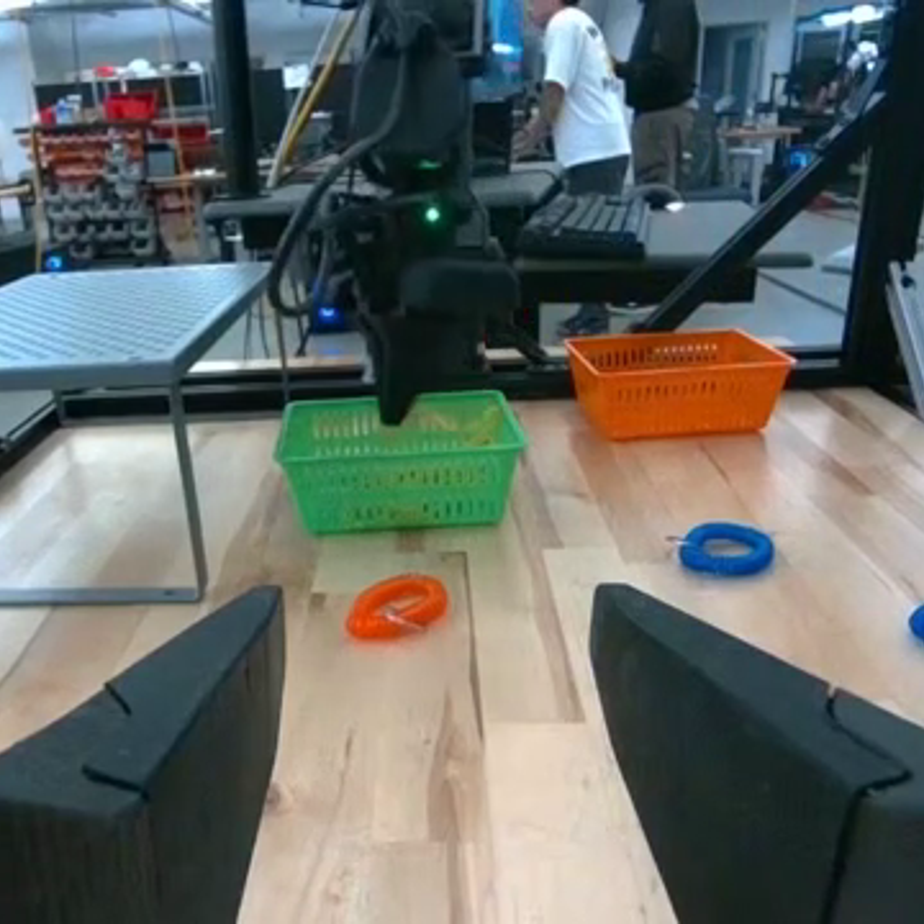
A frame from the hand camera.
lateral delta fingertips to the grey perforated stand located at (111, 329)
(Unit: cm) Tell me briefly.
About 15.9 cm to the left, I think.
I need the approach-axis distance from the fingertips to the grey perforated stand. (Unit: cm) Tell me briefly.
Roughly 38.1 cm.
